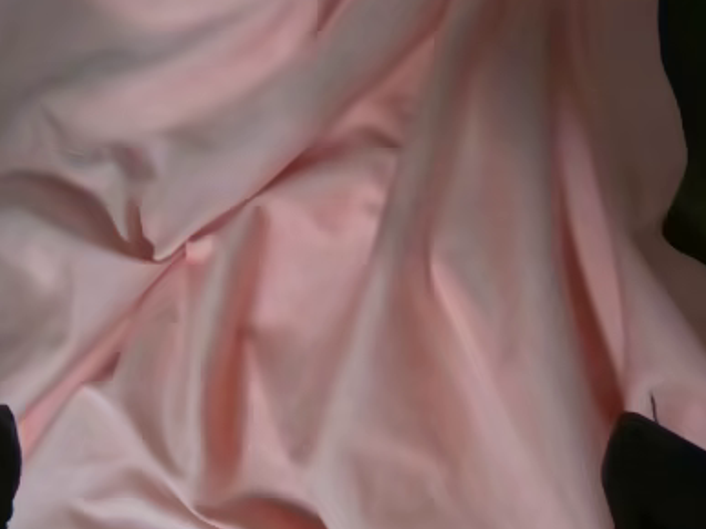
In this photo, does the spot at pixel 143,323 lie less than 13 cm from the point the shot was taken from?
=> Nope.
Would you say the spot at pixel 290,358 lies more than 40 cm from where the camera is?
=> Nope.
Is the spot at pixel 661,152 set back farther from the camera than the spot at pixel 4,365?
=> Nope.
